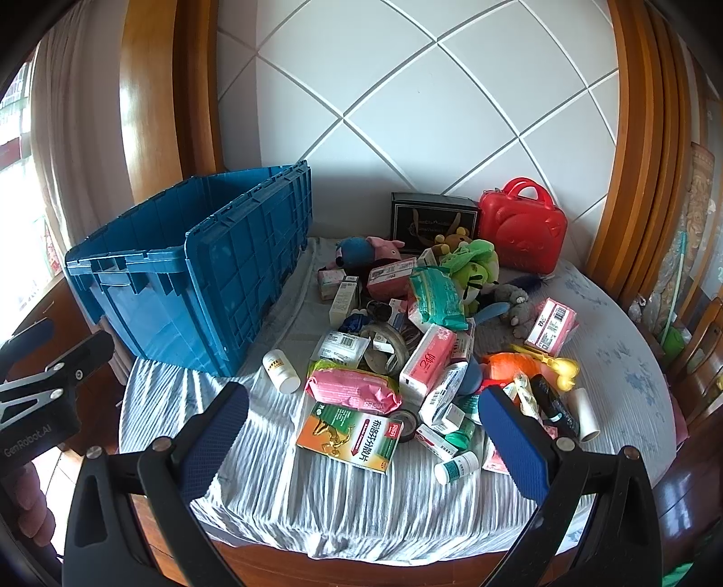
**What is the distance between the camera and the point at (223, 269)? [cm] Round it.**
about 35 centimeters

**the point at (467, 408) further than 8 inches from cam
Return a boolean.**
true

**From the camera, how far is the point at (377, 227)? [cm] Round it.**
about 98 centimeters

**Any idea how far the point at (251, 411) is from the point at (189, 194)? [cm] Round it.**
about 70 centimeters

